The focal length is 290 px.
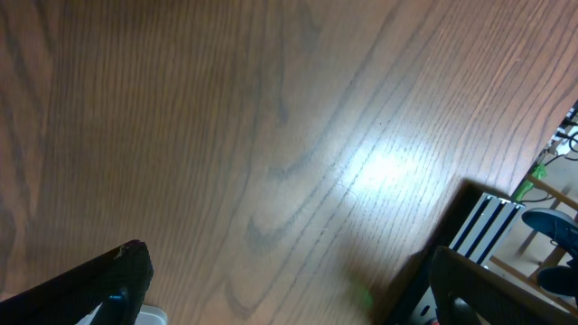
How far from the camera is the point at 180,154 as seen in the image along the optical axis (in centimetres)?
25.4

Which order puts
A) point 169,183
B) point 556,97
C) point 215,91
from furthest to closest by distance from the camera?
point 556,97 → point 169,183 → point 215,91

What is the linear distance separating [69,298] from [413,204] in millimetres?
304

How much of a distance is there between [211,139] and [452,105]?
0.223 metres

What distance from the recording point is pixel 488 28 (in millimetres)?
252

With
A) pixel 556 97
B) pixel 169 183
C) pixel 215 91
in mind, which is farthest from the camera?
pixel 556 97

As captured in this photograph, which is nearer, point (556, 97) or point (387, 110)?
point (387, 110)

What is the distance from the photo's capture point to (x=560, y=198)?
1247mm

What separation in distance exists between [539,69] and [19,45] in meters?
0.434

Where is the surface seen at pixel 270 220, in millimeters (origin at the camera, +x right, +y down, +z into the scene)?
(-16, 59, 290)

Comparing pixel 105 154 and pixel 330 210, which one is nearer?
pixel 105 154

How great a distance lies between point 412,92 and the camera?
0.863 feet

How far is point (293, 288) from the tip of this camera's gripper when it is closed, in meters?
0.256

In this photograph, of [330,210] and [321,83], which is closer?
[321,83]

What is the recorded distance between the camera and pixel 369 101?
26.0 centimetres

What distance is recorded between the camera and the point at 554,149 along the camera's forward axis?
120.6 cm

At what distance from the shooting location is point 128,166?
0.251 m

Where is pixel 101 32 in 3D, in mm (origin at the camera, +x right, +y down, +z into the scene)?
(-135, -94, 212)

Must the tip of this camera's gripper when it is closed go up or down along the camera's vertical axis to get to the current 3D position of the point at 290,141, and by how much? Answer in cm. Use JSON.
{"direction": "up", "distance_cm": 5.3}

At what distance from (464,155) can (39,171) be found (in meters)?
0.391

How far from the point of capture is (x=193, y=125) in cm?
24.6

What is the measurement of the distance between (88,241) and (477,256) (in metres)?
0.393

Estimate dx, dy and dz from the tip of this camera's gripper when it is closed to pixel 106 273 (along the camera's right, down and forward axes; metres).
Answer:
(-0.046, -0.006, -0.021)

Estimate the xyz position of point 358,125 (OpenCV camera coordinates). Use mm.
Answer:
(65, -32, 267)

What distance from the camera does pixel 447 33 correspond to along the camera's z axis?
0.816 feet

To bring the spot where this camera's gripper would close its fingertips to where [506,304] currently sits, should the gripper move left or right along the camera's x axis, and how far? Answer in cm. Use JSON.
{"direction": "right", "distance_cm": 4.8}

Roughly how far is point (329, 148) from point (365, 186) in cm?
5.7
